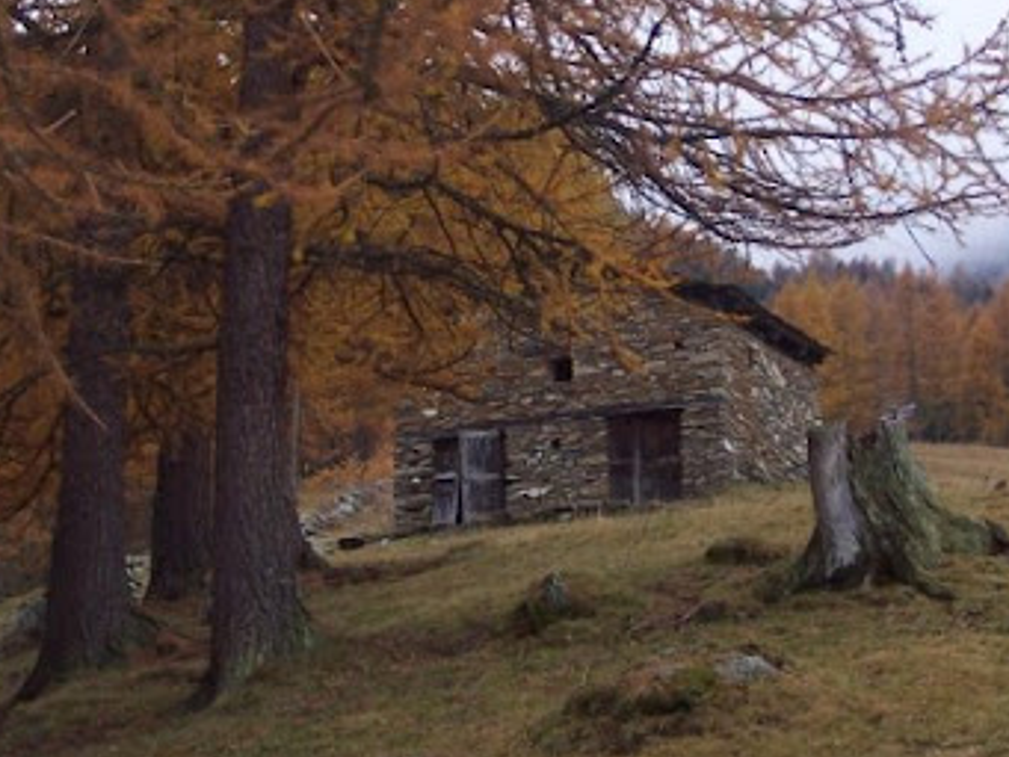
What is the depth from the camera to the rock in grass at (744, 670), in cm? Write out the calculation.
Opposite edges: (715, 668), (779, 669)
Real size parallel to the image plane: about 29.4 cm
Size in the image = sqrt((779 - 715)^2 + (669 - 668)^2) = 64 px
Focal length: about 1640 px
Distance from the camera = focal length * real size / size in the image = 1640 * 29.4 / 64 = 753.4 cm
